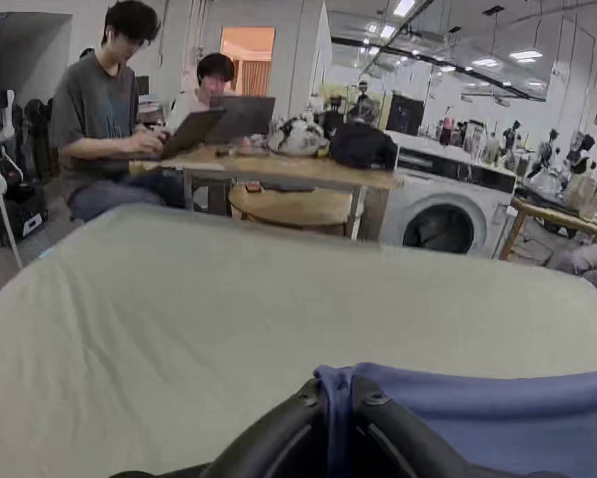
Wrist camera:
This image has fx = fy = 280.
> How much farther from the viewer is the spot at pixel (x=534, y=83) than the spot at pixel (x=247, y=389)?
Approximately 442 centimetres.
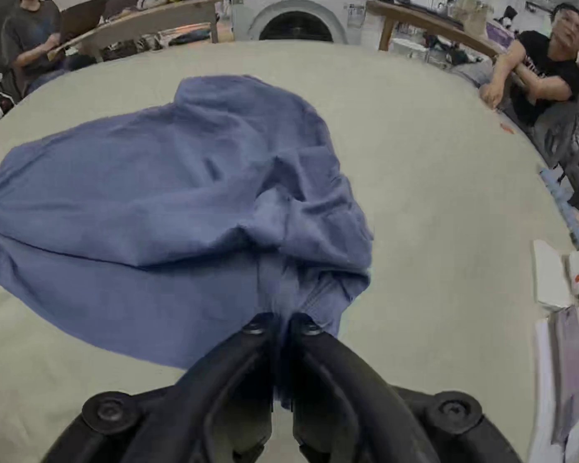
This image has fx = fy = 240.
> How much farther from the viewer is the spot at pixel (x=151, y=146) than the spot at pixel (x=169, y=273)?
Approximately 6 centimetres.
